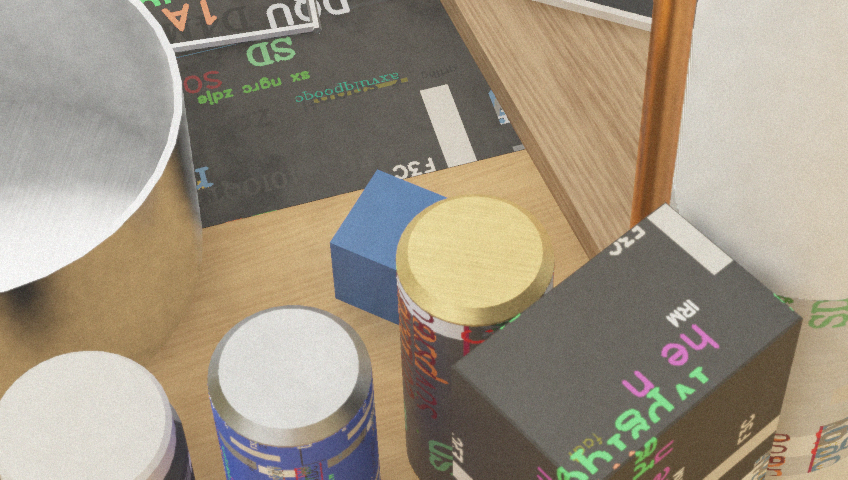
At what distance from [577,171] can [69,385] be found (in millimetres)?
251

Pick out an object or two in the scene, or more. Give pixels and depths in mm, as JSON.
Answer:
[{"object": "hex key", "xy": [256, 35], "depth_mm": 909}]

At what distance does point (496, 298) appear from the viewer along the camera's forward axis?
672mm

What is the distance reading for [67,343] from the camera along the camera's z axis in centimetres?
76.7

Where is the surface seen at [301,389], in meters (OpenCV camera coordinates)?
(-0.039, 0.048, 0.653)

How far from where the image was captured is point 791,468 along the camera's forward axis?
0.733 meters

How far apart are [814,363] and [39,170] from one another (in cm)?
35.6

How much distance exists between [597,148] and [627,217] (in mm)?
37

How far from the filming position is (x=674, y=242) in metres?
0.637

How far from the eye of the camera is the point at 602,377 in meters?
0.609

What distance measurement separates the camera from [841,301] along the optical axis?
645 mm

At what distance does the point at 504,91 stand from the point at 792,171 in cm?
29.3

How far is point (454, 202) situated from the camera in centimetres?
69.4

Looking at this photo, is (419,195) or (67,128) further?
(67,128)

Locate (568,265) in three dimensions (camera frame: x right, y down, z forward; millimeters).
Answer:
(59, 10, 840)

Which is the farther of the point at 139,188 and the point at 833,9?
the point at 139,188

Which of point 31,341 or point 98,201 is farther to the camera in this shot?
point 98,201

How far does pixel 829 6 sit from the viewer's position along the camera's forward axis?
0.564 metres
